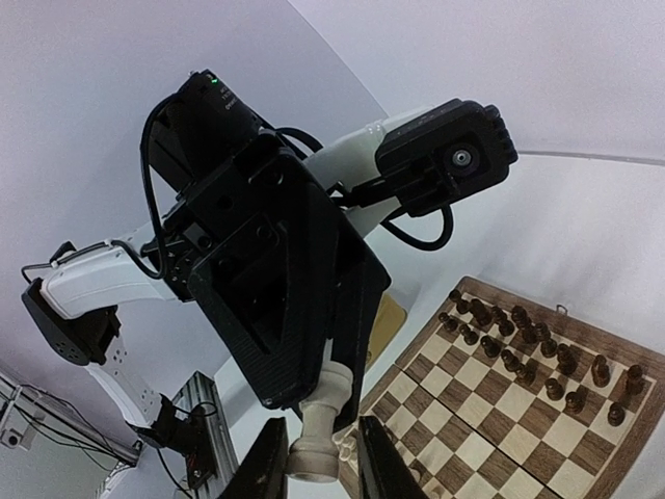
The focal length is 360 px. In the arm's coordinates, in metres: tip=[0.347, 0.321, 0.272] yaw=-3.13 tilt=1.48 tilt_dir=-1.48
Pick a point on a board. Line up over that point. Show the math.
Board: pixel (481, 436)
Going straight down, the gripper lands at: (322, 432)
Error right in the picture ≈ -0.019 m (measured parallel to the ground, though from here the point appears right of the landing spot)
Error up in the picture ≈ 0.087 m
Picture right, in the arm's axes = (cos(yaw), sin(yaw)) = (cos(-3.13), sin(-3.13)) = (-1.000, -0.012)
Picture up, in the arm's axes = (-sin(yaw), cos(yaw)) = (0.012, -1.000)
Move = error right · picture right + error up · picture up = -0.019 · (-1.000, -0.012) + 0.087 · (0.012, -1.000) = (0.020, -0.087) m
Target = tip + move = (0.347, 0.321) + (0.020, -0.087) = (0.367, 0.234) m
Length of the move = √(0.020² + (-0.087)²) = 0.089 m
Lined up to begin with (within 0.02 m)? 0.089 ≥ 0.02, so no
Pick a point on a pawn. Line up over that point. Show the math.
Pawn: pixel (470, 335)
Going straight down, the gripper lands at: (322, 432)
Error right in the picture ≈ 0.005 m
Error up in the picture ≈ 0.199 m
Picture right, in the arm's axes = (cos(yaw), sin(yaw)) = (cos(-3.13), sin(-3.13)) = (-1.000, -0.012)
Picture up, in the arm's axes = (-sin(yaw), cos(yaw)) = (0.012, -1.000)
Move = error right · picture right + error up · picture up = 0.005 · (-1.000, -0.012) + 0.199 · (0.012, -1.000) = (-0.003, -0.199) m
Target = tip + move = (0.347, 0.321) + (-0.003, -0.199) = (0.344, 0.122) m
Length of the move = √((-0.003)² + (-0.199)²) = 0.199 m
Lined up to begin with (within 0.02 m)? 0.199 ≥ 0.02, so no
